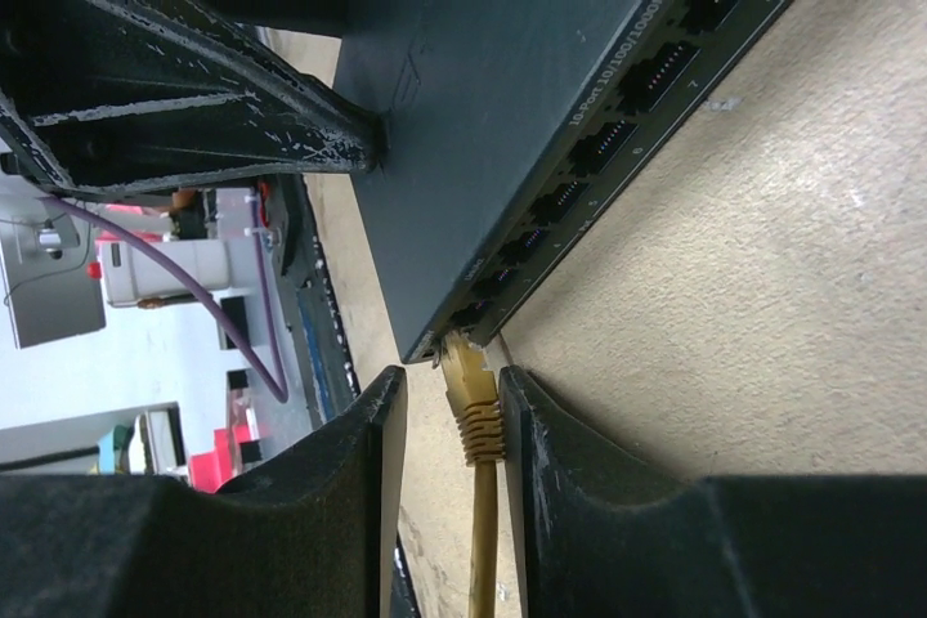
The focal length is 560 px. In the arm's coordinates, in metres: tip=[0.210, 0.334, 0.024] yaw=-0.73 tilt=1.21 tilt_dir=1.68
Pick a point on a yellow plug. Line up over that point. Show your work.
Yellow plug: pixel (471, 383)
Spot straight below the gripper: (453, 415)
Offset right in the picture ≈ 0.008 m
Offset up in the picture ≈ 0.011 m
Picture right, in the arm's axes = (cos(yaw), sin(yaw)) = (cos(-0.73), sin(-0.73)) = (0.745, -0.667)
Picture up, in the arm's axes = (-sin(yaw), cos(yaw)) = (0.667, 0.745)
Move = offset right · picture right + offset up · picture up = 0.008 · (0.745, -0.667) + 0.011 · (0.667, 0.745) = (0.013, 0.003) m
Goal = tip + move = (0.210, 0.334) + (0.013, 0.003) = (0.223, 0.337) m
Length of the move = √(0.013² + 0.003²) = 0.013 m
Lined up before the move (within 0.02 m)? 0.013 < 0.02, so yes
